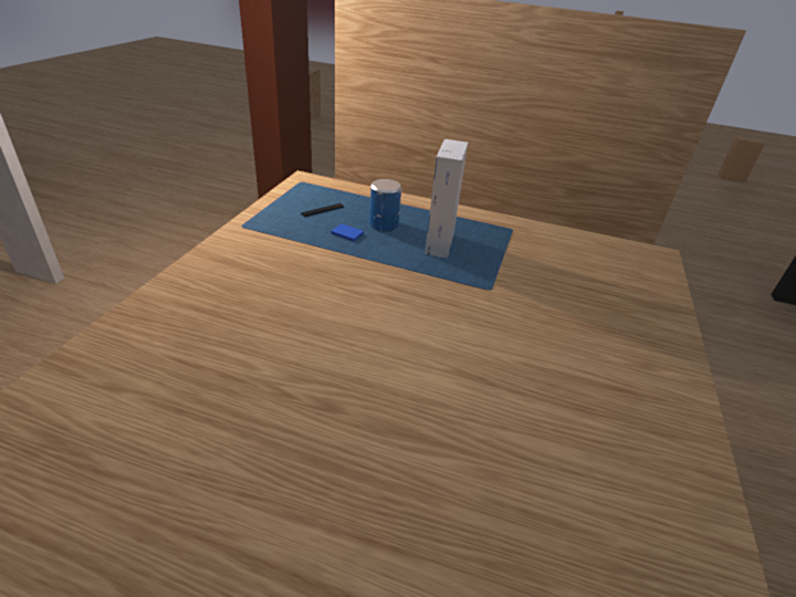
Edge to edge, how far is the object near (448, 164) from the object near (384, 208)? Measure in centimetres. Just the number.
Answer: 8.6
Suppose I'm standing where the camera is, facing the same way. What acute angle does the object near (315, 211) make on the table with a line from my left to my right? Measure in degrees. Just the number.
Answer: 37
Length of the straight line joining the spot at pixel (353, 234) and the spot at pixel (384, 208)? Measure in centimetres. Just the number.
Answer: 9.7
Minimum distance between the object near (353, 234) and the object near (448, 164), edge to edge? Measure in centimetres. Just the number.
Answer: 15.8
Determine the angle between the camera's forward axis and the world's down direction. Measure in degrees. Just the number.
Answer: 54
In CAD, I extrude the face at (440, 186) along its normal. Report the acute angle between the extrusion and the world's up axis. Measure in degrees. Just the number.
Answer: 90
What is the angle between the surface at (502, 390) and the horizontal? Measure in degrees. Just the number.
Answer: 0
